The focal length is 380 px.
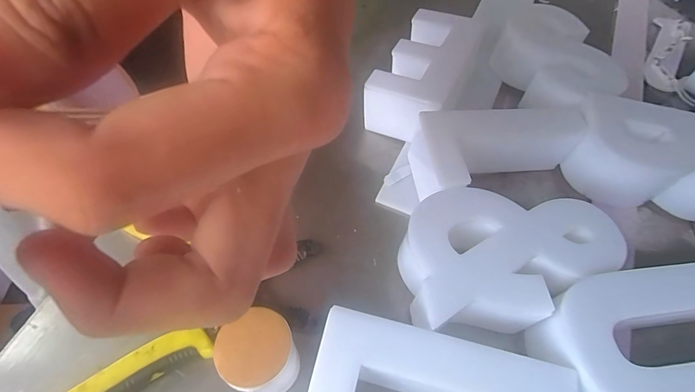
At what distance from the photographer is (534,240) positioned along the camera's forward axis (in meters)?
0.20

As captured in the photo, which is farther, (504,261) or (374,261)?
(374,261)

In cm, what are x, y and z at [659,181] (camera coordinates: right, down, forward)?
(19.4, -0.9, 23.4)

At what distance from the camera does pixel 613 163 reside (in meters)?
0.24

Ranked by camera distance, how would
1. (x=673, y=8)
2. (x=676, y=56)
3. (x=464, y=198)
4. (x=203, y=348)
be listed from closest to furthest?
(x=203, y=348) < (x=464, y=198) < (x=676, y=56) < (x=673, y=8)

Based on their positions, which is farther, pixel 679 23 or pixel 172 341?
pixel 679 23

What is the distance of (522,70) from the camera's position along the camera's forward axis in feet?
0.99

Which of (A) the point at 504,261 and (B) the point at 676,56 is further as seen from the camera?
(B) the point at 676,56

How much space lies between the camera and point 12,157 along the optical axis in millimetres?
53

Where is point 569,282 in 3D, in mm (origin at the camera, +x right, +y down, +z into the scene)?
(112, 43, 189)

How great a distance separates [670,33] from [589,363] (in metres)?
0.39

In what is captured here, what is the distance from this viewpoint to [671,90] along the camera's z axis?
0.33 m

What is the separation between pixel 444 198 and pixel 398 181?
56 mm

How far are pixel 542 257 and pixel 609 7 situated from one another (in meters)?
0.44

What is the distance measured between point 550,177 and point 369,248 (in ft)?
0.49

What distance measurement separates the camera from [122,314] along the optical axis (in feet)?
0.26

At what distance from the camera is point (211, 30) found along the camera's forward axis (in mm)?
84

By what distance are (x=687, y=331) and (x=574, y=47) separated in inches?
8.45

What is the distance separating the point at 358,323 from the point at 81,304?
4.65 inches

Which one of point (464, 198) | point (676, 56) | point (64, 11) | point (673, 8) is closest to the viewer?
point (64, 11)

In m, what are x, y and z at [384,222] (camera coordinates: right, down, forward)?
(0.024, 0.017, 0.244)

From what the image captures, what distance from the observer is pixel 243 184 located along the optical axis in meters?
0.09

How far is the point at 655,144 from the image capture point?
24.3 centimetres
